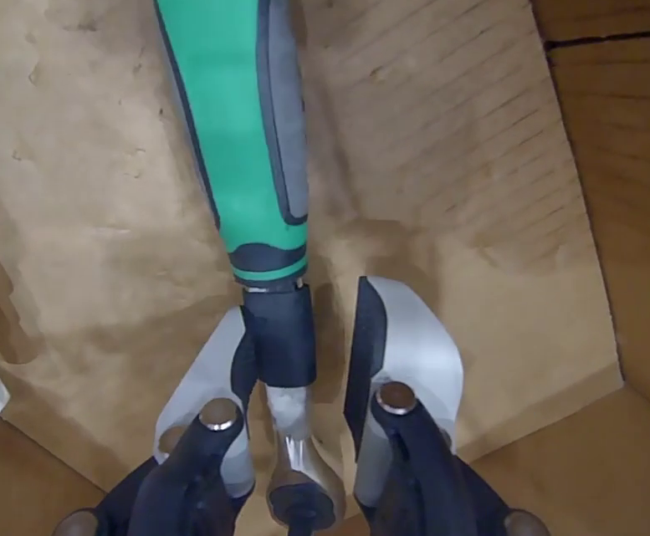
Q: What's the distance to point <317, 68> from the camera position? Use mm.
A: 113 mm, roughly.
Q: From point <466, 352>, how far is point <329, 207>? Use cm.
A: About 8.0 cm, straight-line.
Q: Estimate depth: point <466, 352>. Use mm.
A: Around 158 mm.
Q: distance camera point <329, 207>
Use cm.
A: About 13.1 cm from the camera.
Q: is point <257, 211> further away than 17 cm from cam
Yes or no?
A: no
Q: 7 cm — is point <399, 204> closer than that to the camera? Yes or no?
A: no
